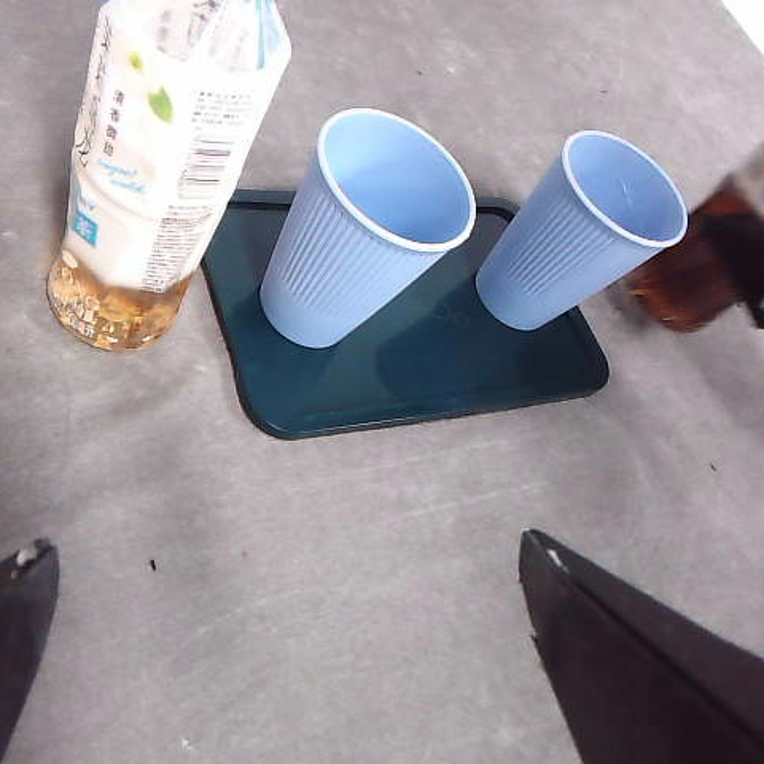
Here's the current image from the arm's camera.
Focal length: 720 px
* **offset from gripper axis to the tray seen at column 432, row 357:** Right 3 inches, down 3 inches.
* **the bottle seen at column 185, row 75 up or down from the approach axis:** Up.
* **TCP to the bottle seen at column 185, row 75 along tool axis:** 6 inches.
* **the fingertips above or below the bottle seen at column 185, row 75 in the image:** Below.
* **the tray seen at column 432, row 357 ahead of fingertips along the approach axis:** 12 inches.
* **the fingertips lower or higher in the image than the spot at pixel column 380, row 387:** Lower.
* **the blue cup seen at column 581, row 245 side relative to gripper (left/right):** Right.
